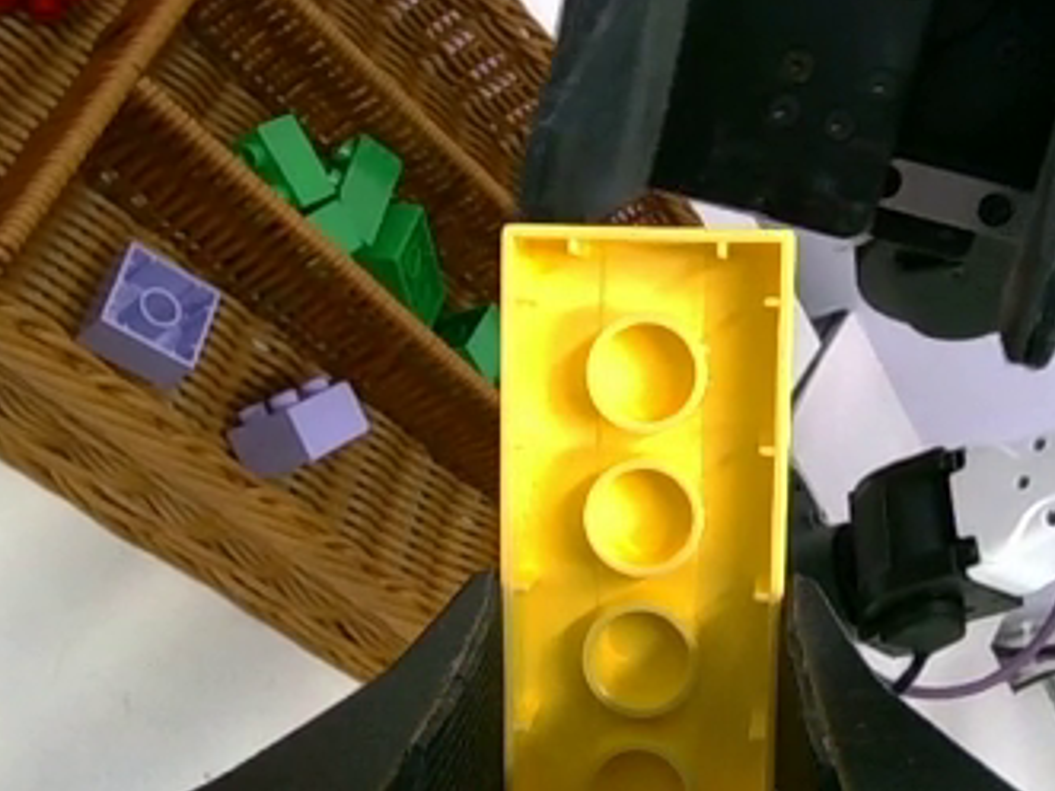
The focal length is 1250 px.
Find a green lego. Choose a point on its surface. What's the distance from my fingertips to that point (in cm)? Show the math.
Where the fingertips would meet: at (650, 596), depth ≈ 14.9 cm
Green lego: at (275, 151), depth ≈ 43.7 cm
Forward = object depth - fingertip depth = 43.7 - 14.9 = 28.8 cm
Right of the fingertips ≈ -14.3 cm
Down from the fingertips ≈ -12.2 cm
Distance = √(forward² + right² + down²) = √(28.8² + (-14.3)² + (-12.2)²) = 34.4 cm
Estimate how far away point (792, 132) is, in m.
0.205
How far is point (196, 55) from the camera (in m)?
0.459
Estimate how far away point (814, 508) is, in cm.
76.0
